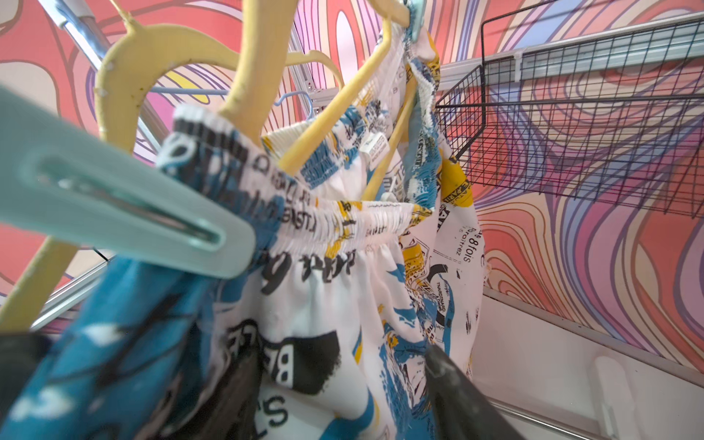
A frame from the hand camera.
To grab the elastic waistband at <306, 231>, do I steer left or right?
left
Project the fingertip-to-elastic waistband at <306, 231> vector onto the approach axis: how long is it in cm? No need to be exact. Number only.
2
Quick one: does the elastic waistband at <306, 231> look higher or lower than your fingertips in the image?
higher
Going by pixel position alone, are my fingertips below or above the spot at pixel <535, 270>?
below
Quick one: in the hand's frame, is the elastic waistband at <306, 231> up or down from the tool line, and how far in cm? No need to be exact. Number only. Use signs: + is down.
-4
